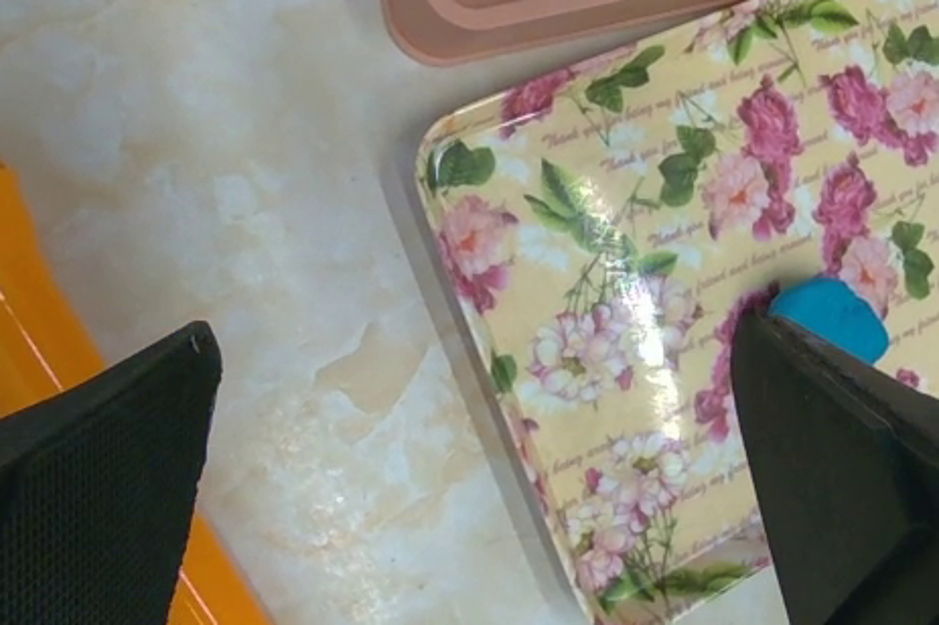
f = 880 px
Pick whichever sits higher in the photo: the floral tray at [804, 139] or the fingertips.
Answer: In the photo, the floral tray at [804, 139] appears higher than the fingertips.
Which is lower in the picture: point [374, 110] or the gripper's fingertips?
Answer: In the picture, the gripper's fingertips appear lower than point [374, 110].
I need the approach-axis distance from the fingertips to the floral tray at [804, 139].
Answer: 19.2 centimeters in the pointing direction.
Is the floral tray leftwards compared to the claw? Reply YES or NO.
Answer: NO
